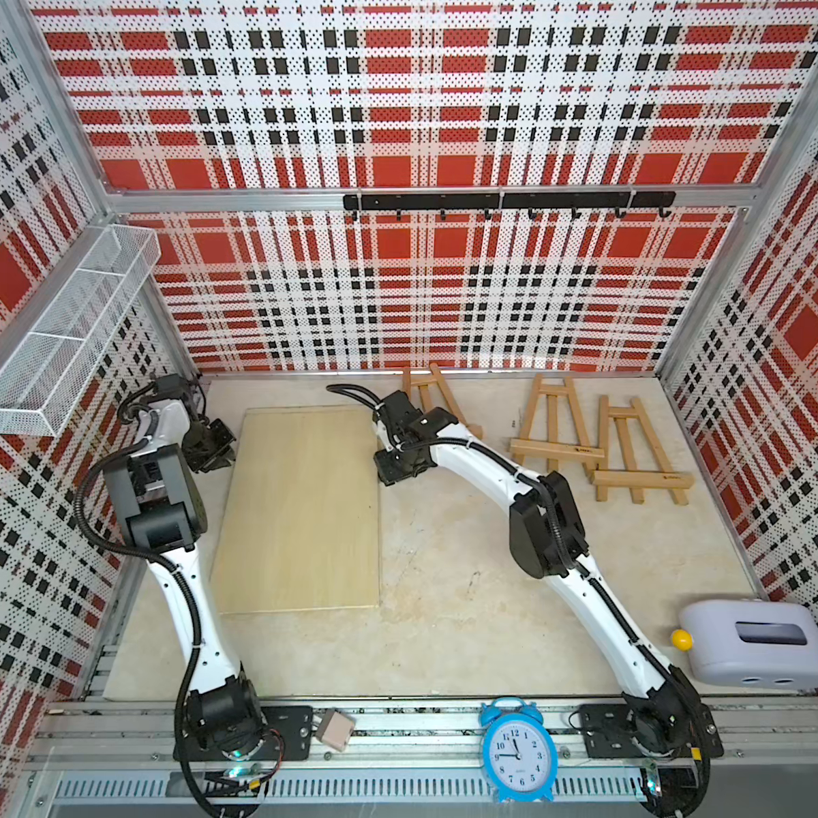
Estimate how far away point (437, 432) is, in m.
0.779
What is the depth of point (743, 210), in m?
0.929
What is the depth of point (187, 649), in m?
0.642
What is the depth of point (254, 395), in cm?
123.7
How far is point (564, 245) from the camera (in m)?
1.017
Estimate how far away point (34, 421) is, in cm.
62.7
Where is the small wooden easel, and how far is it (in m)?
(680, 483), 0.988 m
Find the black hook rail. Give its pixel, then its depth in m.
(622, 203), 0.900 m
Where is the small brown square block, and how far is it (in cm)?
(335, 729), 73.8 cm
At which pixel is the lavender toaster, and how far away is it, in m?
(737, 644), 0.744 m
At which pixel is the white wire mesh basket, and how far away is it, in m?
(31, 391), 0.695 m
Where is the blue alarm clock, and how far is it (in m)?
(520, 749), 0.712 m
